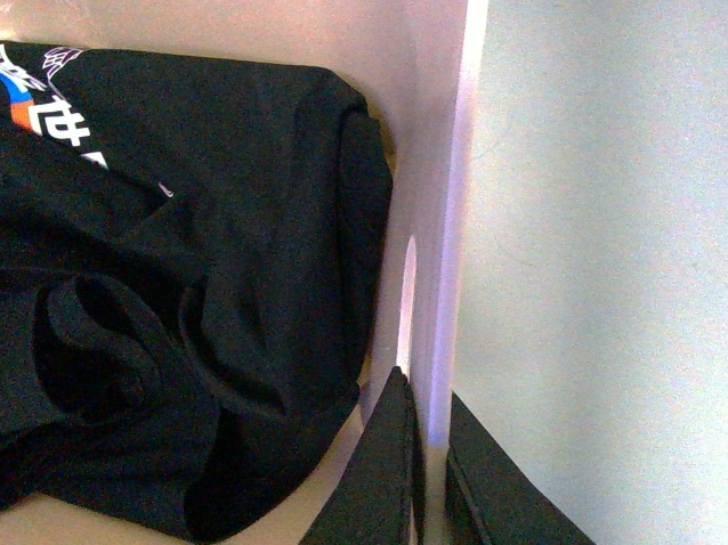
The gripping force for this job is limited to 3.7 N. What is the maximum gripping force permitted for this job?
3.7 N

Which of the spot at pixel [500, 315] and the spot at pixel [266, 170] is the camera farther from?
the spot at pixel [500, 315]

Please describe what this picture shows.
A crumpled black cloth with a printed design lies on a beige surface beside a pale, lavender-tinted edge and a light grey surface, with dark gripper fingers at the bottom of the view.

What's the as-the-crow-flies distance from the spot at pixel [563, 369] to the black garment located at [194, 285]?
26.7 cm

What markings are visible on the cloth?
The cloth bears a printed design with white character-like shapes and small areas of blue and orange.

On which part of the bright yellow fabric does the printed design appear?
The fabric is black, not yellow; the print is at its upper left.

